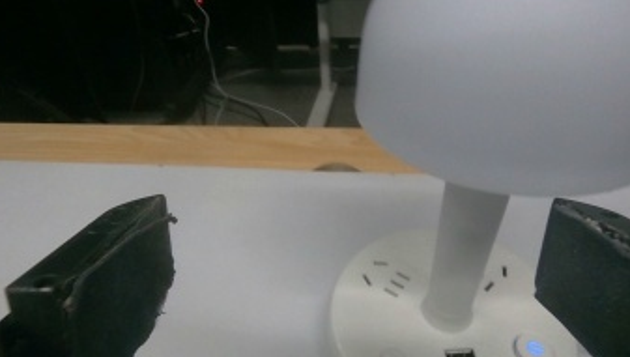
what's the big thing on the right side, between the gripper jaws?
a white lamp with power outlets in its base
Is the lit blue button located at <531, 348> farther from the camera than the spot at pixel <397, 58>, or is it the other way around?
the lit blue button located at <531, 348>
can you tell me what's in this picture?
a white lamp with sockets in its round base stands on a white table with a wood edge, with two dark gripper jaws at the sides and a dim area with cables behind.
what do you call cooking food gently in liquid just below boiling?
simmering
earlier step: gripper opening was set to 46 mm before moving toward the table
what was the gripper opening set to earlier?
46 mm
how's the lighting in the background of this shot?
very dark
